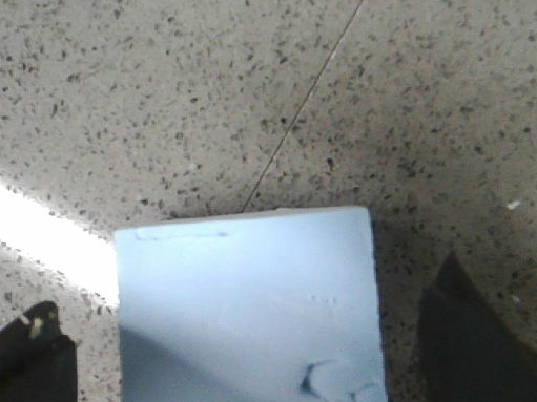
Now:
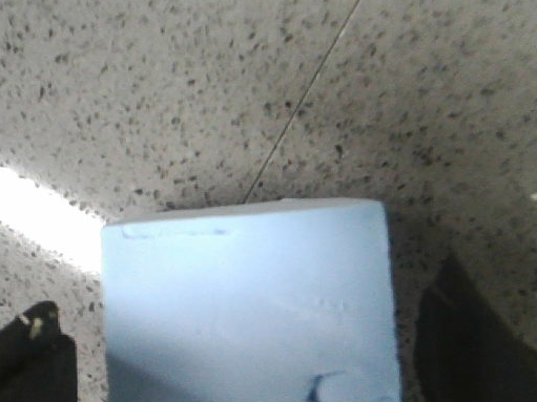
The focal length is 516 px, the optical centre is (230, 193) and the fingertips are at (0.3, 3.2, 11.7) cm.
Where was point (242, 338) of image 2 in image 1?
[242, 329]
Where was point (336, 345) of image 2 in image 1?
[327, 337]
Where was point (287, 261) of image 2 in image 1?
[283, 261]
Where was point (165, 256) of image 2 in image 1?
[173, 256]
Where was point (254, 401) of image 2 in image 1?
[253, 387]
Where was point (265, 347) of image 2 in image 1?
[263, 338]
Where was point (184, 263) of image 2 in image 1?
[190, 263]
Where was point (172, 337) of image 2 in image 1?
[179, 329]
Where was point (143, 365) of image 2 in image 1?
[152, 356]
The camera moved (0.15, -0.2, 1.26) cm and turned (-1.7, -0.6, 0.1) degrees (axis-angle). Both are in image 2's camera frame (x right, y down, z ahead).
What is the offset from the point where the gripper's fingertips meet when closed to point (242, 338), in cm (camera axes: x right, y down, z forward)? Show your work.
In image 1: (242, 329)
Lens distortion: small
With the camera's turn undone = (242, 329) rotated by (1.7, 0.6, -0.1) degrees = (248, 313)
Parallax in y = 313 - 338 = -25 px
Pixels from centre = 313 - 193 = 120 px
Depth = (focal length · move down - pixels from centre · move ahead) / parallax = (516 · (-0.2) - 120 · 1.26) / (-25) = (-103.2 - 151.2) / (-25) = -254.4 / (-25) = 10.2 cm
Right of the camera = (x - centre x) · depth / focal length = (242 - 230) · 10.2 / 516 = 0.2 cm
Down from the camera = (y - centre y) · depth / focal length = (338 - 193) · 10.2 / 516 = 2.9 cm
From the fingertips = (right, down, depth) - fingertips = (0.2, 2.9, 10.2) - (0.3, 3.2, 11.7) = (-0.1, -0.3, -1.5) cm
Between the fingers? yes
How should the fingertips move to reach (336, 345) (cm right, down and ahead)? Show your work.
In image 1: (327, 337)
Lens distortion: small
With the camera's turn undone = (327, 337) rotated by (1.7, 0.6, -0.1) degrees = (332, 321)
Parallax in y = 321 - 345 = -24 px
Pixels from centre = 321 - 193 = 128 px
Depth = (focal length · move down - pixels from centre · move ahead) / parallax = (516 · (-0.2) - 128 · 1.26) / (-24) = (-103.2 - 161.28) / (-24) = -264.48 / (-24) = 11.0 cm
Right of the camera = (x - centre x) · depth / focal length = (336 - 230) · 11.0 / 516 = 2.3 cm
Down from the camera = (y - centre y) · depth / focal length = (345 - 193) · 11.0 / 516 = 3.2 cm
From the fingertips = (right, down, depth) - fingertips = (2.3, 3.2, 11.0) - (0.3, 3.2, 11.7) = (2.0, 0.0, -0.7) cm
Between the fingers? yes
